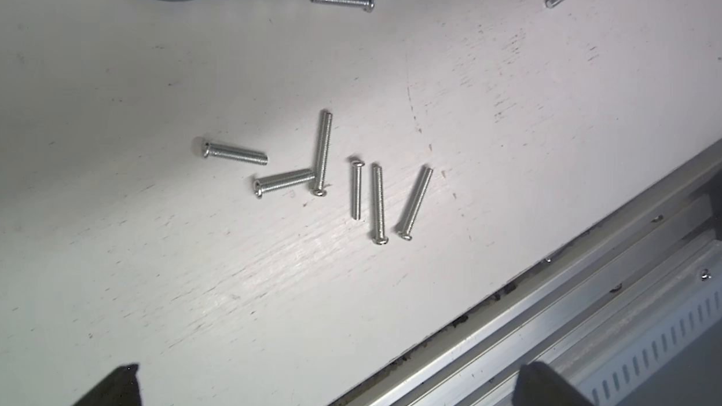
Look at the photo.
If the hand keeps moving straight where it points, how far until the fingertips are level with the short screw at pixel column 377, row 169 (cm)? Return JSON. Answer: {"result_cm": 13.8}
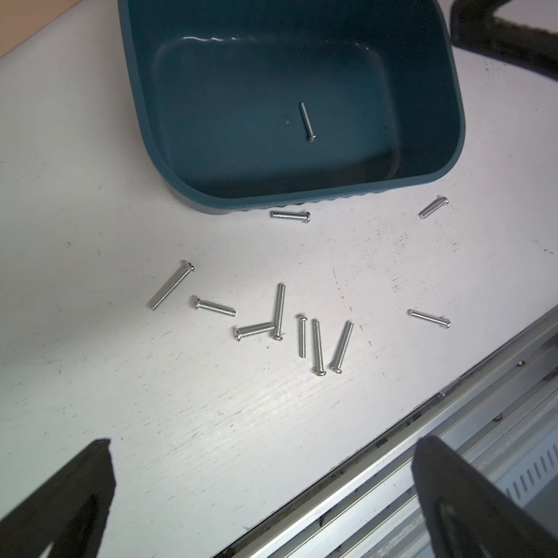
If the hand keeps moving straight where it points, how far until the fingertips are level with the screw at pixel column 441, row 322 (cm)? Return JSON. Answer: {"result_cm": 18.9}
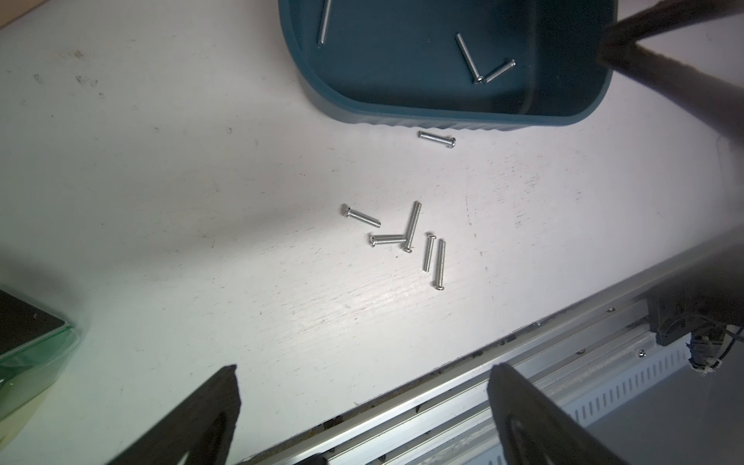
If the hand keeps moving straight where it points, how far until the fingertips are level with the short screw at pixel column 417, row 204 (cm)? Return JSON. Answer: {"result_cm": 15.7}
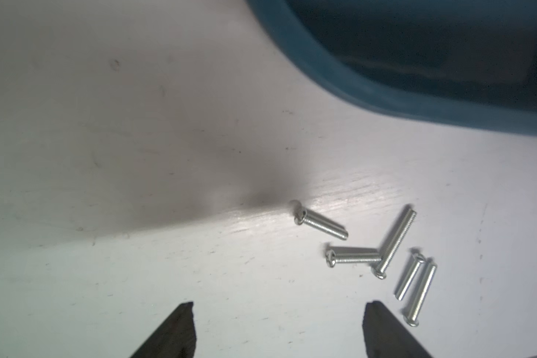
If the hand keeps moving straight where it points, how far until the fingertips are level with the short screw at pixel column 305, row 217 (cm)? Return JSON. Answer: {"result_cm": 4.8}
